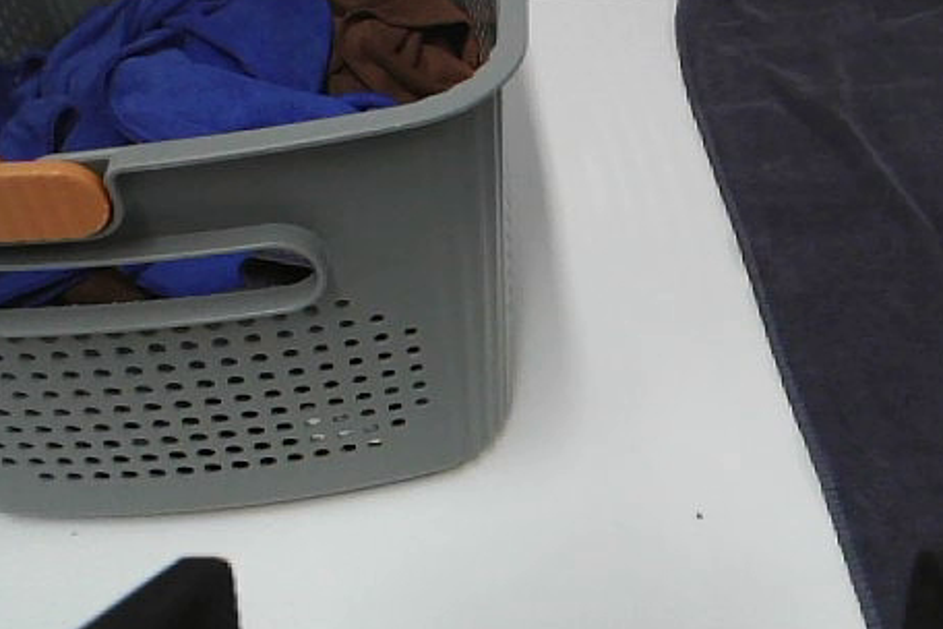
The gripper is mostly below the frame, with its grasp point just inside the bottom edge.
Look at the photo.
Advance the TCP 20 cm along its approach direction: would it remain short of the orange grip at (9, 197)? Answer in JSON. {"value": false}
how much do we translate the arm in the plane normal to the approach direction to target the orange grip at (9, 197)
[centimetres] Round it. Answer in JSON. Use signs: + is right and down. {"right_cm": -14, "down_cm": -2}
